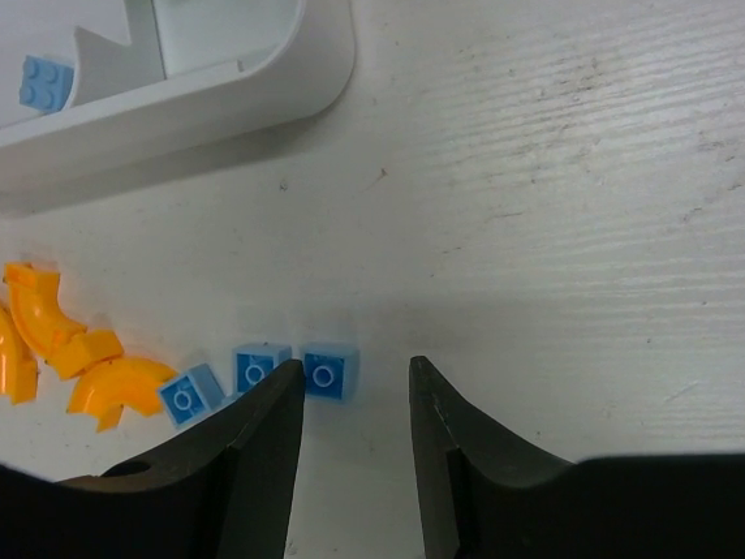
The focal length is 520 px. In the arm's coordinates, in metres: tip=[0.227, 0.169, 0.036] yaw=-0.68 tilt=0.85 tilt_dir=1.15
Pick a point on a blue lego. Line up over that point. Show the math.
Blue lego: pixel (328, 373)
Where the gripper would land: (371, 359)
Offset right in the picture: about -0.011 m
Offset up in the picture: about -0.004 m
Picture right, in the arm's axes = (cos(yaw), sin(yaw)) = (cos(-0.68), sin(-0.68)) = (0.778, -0.629)
Picture up, in the arm's axes = (-sin(yaw), cos(yaw)) = (0.629, 0.778)
Move = offset right * picture right + offset up * picture up = -0.011 * (0.778, -0.629) + (-0.004) * (0.629, 0.778) = (-0.011, 0.004) m
Target = tip + move = (0.227, 0.169) + (-0.011, 0.004) = (0.216, 0.173) m
Length of the move = sqrt((-0.011)^2 + 0.004^2) = 0.012 m
Lined up before the move (within 0.02 m)? 0.012 < 0.02, so yes
